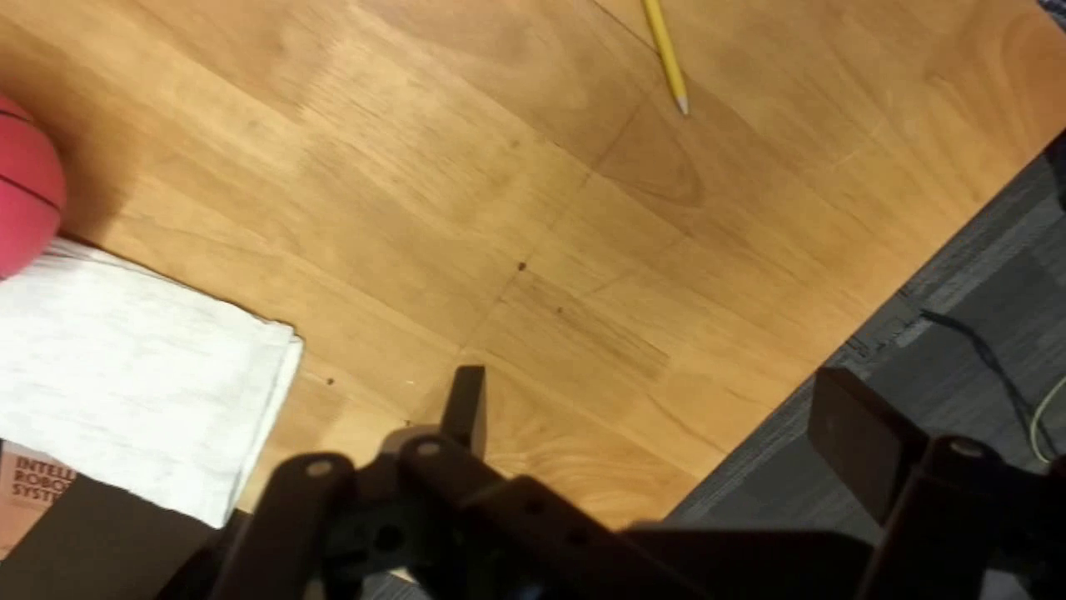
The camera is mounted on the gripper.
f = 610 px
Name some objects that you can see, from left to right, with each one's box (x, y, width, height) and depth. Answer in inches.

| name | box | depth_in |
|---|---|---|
| white cloth | [0, 240, 302, 288] | 16.6 |
| red ball | [0, 95, 67, 184] | 12.4 |
| yellow pencil | [643, 0, 47, 115] | 13.9 |

